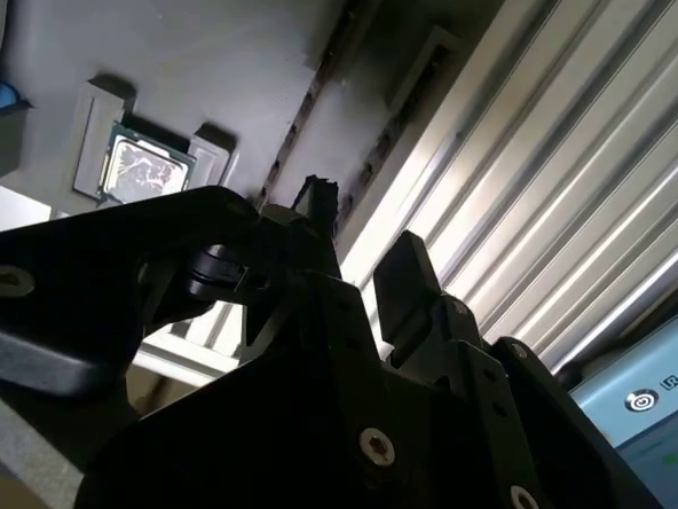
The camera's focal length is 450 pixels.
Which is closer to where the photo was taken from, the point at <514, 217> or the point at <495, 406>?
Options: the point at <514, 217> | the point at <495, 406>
the point at <495, 406>
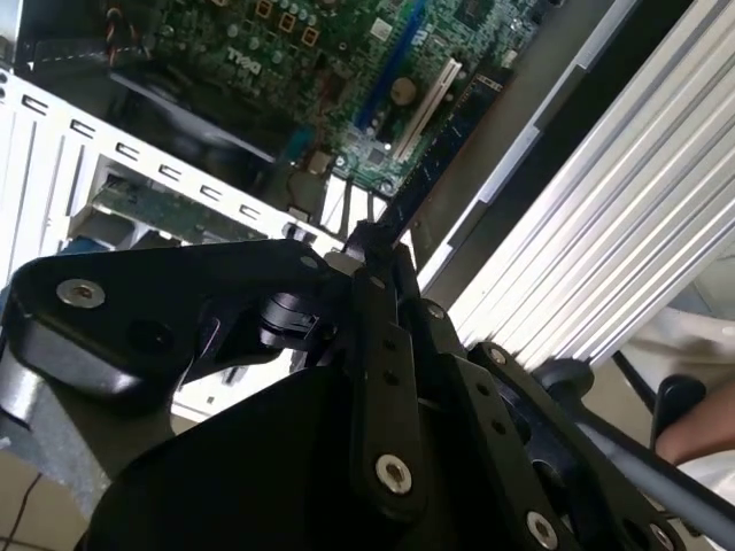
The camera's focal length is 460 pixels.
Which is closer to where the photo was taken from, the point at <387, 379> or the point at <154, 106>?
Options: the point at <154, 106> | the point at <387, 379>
the point at <387, 379>
